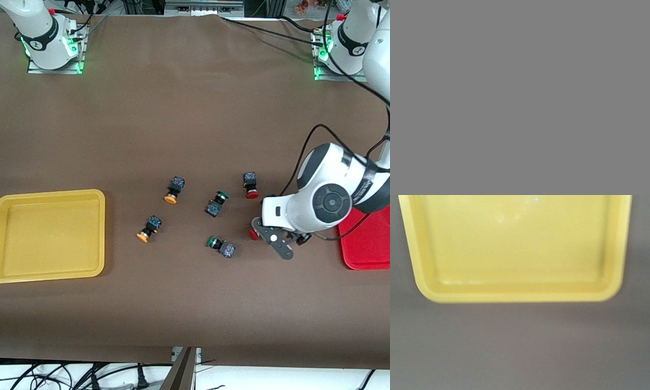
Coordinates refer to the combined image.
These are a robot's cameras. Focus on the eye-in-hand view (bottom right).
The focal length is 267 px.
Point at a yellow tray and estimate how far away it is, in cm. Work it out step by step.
Pixel: (517, 213)
Opposite edges: (404, 224), (628, 224)
Apparent size = 628 − 404 = 224 px
Physical size ≈ 33.3 cm
Depth = focal length × physical size ÷ apparent size = 267 × 33.3 ÷ 224 = 39.7 cm
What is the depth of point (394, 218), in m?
0.414
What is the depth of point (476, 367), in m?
0.526
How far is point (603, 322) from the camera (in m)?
0.488
